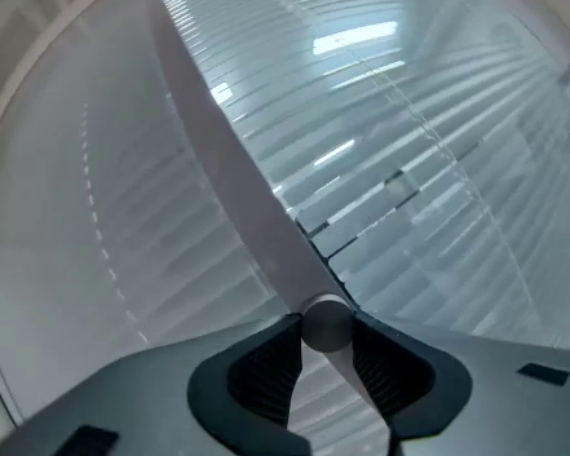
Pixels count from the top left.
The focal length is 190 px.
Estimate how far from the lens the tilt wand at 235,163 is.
Estimated at 11.7 cm.

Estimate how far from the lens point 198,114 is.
Close to 12.4 cm.

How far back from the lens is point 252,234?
Maybe 11.2 cm.

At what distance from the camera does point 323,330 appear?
Point 323,330 sits about 9.8 cm away.

